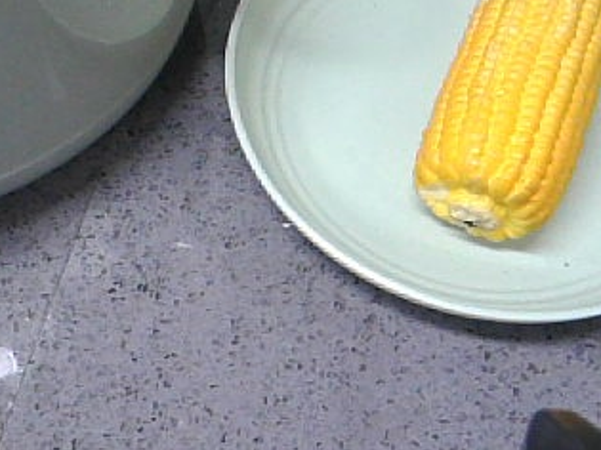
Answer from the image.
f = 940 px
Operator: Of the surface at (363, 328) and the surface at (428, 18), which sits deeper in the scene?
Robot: surface at (428, 18)
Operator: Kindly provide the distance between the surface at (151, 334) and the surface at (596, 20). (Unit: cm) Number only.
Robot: 19
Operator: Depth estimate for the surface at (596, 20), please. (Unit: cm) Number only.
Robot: 33
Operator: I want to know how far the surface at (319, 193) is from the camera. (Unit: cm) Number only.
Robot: 34
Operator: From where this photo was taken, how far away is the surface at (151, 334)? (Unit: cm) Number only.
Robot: 32
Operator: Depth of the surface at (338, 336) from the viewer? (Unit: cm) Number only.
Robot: 32
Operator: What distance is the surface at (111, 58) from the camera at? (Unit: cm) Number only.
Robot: 30
